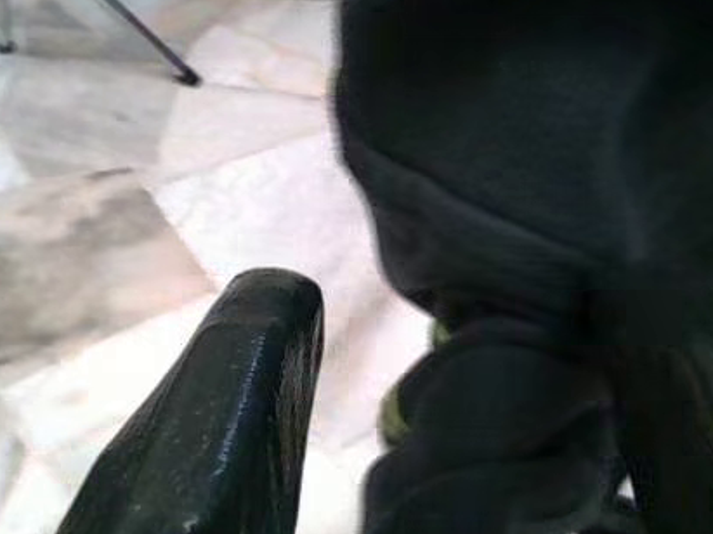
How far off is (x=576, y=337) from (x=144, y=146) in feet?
3.737

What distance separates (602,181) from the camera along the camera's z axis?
0.104 metres

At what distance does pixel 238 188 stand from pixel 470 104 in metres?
1.003

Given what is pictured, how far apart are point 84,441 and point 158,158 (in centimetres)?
45.9

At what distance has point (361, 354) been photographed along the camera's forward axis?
92.6 centimetres

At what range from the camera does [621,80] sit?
102 mm

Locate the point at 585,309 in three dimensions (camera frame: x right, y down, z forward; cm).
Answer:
(3.4, 0.6, 10.3)

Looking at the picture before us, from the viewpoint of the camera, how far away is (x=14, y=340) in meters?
0.999

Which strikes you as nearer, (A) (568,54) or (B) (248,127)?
(A) (568,54)

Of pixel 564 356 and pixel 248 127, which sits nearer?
pixel 564 356

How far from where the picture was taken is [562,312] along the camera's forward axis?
0.347 feet

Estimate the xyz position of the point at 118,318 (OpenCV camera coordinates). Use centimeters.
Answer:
(-32.6, 7.1, 99.3)

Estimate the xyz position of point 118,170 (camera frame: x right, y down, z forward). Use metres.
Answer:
(-0.375, -0.153, 1.138)

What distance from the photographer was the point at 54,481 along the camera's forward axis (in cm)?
88.5

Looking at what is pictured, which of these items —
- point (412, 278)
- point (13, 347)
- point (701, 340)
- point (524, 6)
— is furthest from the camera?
point (13, 347)

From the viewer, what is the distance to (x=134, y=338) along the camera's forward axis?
3.191 feet

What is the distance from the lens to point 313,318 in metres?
0.092

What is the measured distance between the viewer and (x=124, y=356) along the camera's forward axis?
0.961m

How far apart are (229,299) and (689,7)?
75 mm

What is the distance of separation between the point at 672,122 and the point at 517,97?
0.024 m

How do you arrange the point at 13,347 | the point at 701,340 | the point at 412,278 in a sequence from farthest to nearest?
the point at 13,347, the point at 412,278, the point at 701,340

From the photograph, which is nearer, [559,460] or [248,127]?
[559,460]
